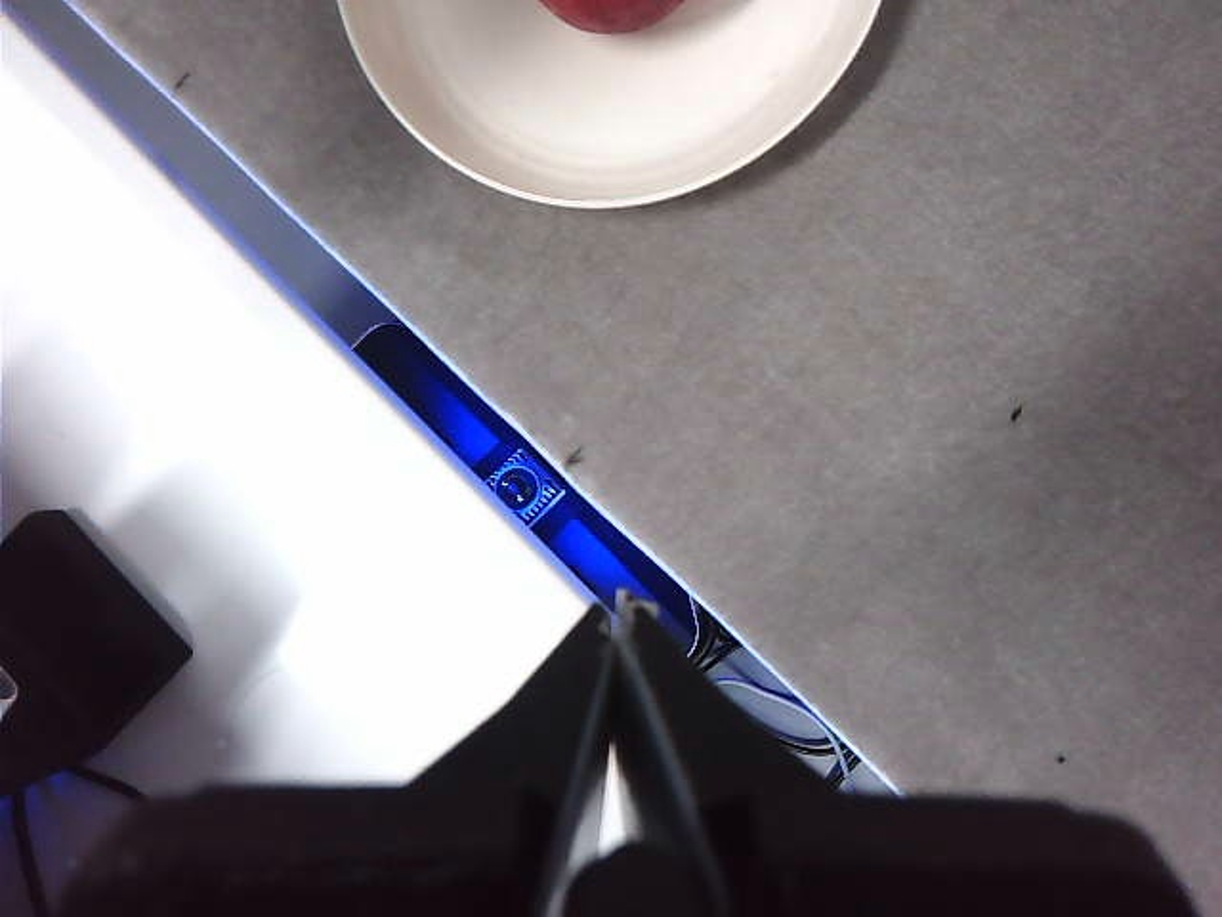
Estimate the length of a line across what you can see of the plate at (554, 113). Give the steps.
Actual size: about 15.5 cm
Opposite edges: (386, 104), (816, 104)
Apparent size = 816 - 386 = 430 px
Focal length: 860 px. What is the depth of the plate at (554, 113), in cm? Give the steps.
Distance = focal length * actual size / apparent size = 860 * 15.5 / 430 = 31.0 cm
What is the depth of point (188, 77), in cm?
34.4
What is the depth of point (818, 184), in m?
0.320
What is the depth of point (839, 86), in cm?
31.9
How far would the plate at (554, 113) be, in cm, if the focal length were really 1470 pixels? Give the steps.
Distance = focal length * actual size / apparent size = 1470 * 15.5 / 430 = 53.0 cm
